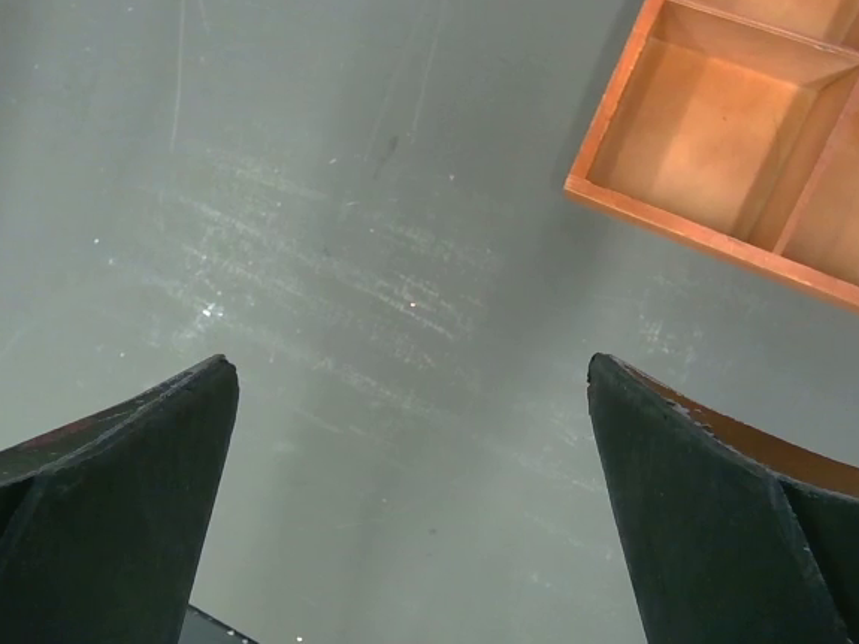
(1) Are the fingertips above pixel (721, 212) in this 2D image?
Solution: no
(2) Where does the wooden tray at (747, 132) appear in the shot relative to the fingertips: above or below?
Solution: above
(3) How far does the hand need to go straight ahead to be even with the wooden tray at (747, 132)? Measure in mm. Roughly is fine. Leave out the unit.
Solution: 153
